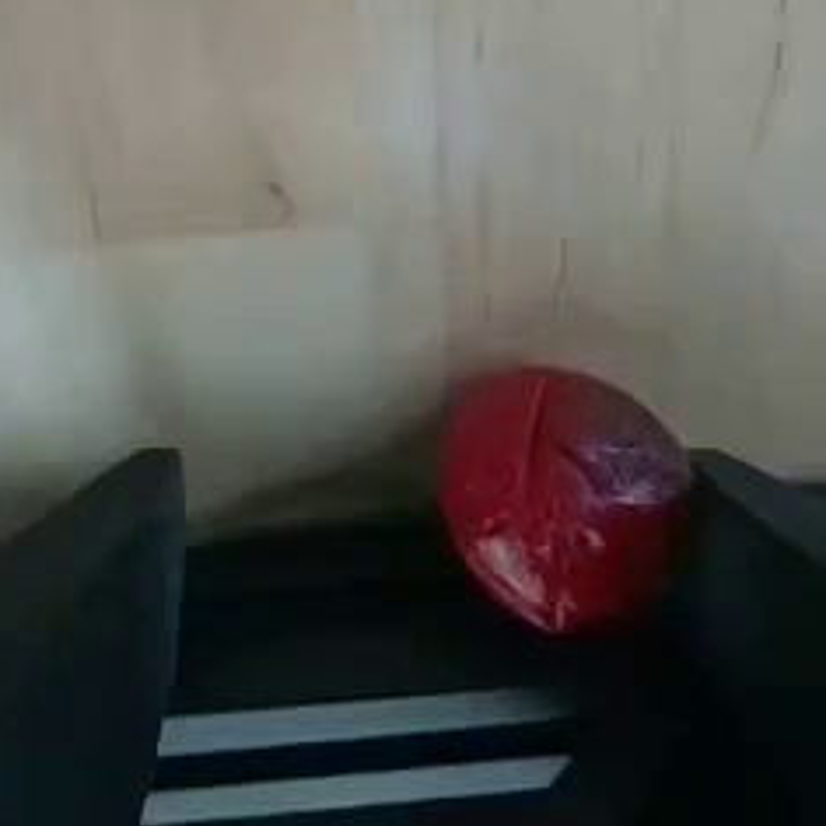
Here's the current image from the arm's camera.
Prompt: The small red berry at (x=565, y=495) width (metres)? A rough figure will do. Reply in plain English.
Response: The breadth of the small red berry at (x=565, y=495) is about 0.02 metres.

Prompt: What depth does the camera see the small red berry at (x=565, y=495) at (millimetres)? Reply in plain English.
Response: The small red berry at (x=565, y=495) has a depth from the camera of 97 millimetres.

